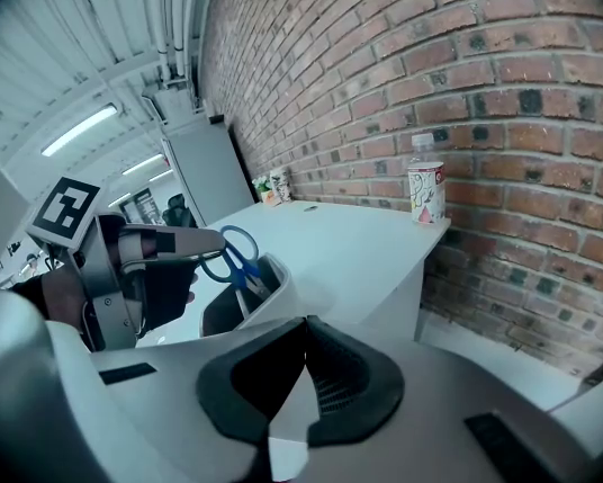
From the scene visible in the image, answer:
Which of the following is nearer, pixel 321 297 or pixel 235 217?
pixel 321 297

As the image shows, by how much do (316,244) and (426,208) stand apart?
0.246m

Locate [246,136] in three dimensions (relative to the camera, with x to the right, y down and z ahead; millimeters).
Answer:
(-408, -766, 1103)

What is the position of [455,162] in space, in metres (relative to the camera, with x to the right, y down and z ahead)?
(0.316, -0.160, 0.256)

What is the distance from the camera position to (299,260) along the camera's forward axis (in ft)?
1.182

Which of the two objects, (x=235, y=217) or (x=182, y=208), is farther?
(x=182, y=208)

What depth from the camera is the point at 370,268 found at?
0.264m

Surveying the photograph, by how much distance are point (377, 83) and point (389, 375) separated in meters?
0.507

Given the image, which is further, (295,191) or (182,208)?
(182,208)

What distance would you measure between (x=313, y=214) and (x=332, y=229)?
0.169 meters

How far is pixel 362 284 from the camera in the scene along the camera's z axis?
0.793 ft

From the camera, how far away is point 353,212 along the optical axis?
0.493m

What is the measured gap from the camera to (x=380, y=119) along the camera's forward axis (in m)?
0.342

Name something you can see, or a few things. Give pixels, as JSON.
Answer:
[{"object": "blue handles", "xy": [234, 253]}, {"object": "container", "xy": [267, 282]}]

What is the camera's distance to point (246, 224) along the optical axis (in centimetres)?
79.3

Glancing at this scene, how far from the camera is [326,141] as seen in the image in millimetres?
534

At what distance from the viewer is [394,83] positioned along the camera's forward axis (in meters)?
0.262

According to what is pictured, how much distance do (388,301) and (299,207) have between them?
588mm
